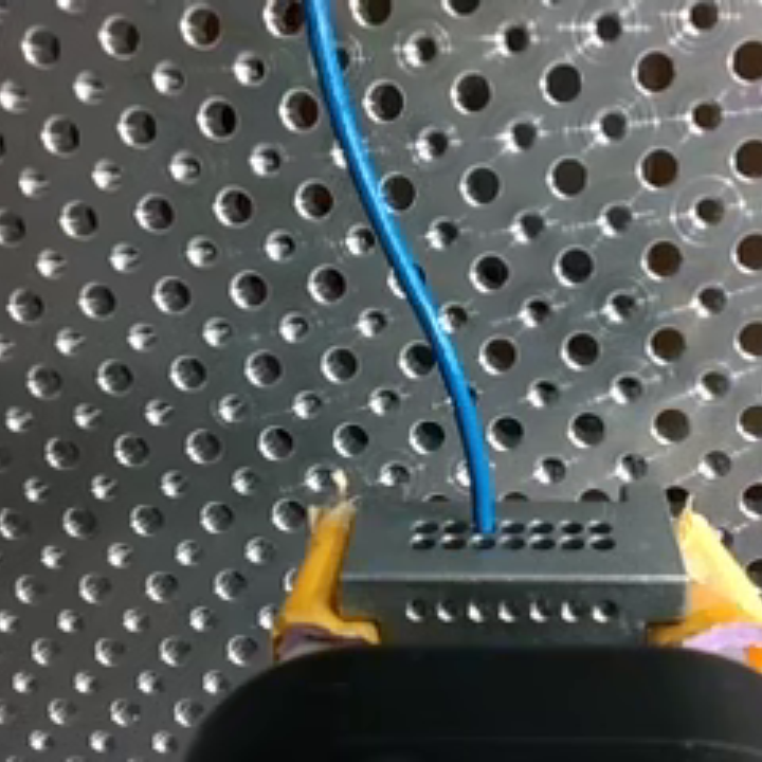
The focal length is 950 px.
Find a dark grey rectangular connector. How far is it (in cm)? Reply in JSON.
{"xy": [573, 579], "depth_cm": 11.8}
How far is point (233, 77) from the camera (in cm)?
21.9
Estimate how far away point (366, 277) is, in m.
0.229
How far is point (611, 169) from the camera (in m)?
0.214
